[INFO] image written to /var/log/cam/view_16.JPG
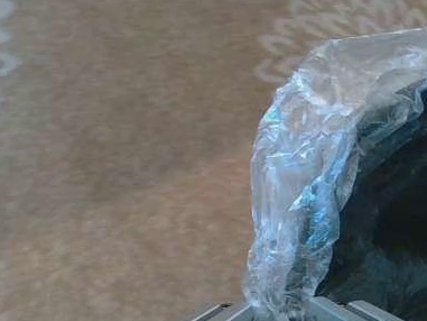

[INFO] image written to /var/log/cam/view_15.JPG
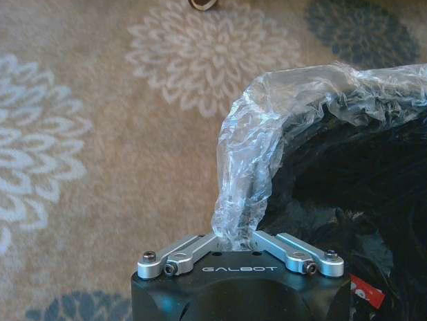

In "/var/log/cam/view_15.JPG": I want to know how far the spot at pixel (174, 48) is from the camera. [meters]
0.668 m.
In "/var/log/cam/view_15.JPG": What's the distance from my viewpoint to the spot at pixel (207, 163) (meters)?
0.524 m.
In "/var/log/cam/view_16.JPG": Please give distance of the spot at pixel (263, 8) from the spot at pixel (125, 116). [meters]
0.277 m.
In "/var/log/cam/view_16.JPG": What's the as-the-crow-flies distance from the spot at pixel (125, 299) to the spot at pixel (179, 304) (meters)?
0.055 m.
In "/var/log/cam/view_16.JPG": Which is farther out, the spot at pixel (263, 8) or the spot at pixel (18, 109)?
The spot at pixel (263, 8).
